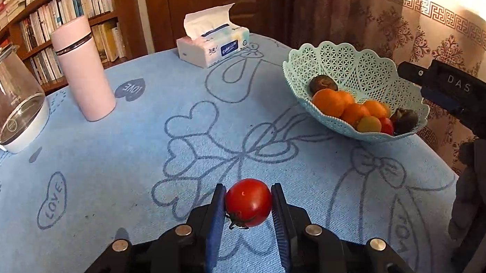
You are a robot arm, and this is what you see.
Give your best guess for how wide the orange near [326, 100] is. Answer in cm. ~3.8 centimeters
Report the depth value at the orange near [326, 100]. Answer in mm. ~225 millimeters
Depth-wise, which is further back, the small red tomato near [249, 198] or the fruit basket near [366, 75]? the fruit basket
